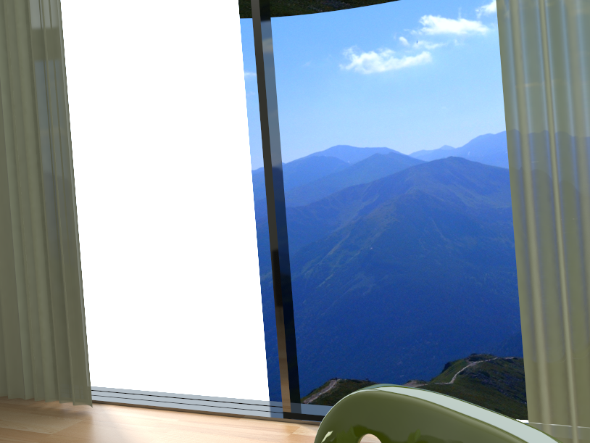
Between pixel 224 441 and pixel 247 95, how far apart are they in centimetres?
687

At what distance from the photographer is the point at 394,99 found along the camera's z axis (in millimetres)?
8910

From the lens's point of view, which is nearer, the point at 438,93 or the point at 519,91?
the point at 519,91

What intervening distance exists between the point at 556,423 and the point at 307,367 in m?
7.07

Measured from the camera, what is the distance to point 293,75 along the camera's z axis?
913cm

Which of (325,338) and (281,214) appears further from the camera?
(325,338)

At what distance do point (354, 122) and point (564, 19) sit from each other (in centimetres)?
681

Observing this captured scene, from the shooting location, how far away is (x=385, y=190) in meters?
9.00

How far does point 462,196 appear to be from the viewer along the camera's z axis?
28.4 feet

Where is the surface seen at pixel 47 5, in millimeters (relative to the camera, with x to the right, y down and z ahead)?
(-1298, -1133, 3307)

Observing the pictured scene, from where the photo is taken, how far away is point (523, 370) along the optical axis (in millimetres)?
8495

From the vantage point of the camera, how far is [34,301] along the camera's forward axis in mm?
3494

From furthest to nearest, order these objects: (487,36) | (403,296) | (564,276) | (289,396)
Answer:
(403,296) > (487,36) > (289,396) > (564,276)

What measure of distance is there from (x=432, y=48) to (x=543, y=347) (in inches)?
276

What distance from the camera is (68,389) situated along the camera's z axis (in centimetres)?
343

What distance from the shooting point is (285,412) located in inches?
119

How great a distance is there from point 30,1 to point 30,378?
6.74 ft

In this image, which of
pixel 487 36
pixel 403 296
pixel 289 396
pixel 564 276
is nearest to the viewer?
pixel 564 276

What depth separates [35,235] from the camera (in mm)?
3437

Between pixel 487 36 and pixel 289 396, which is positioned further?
pixel 487 36

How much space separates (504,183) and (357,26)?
2954 millimetres

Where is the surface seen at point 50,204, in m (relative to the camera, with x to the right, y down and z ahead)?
(-1.31, -0.09, 3.40)

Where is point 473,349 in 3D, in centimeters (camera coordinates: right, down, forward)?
(239, 171, 873)
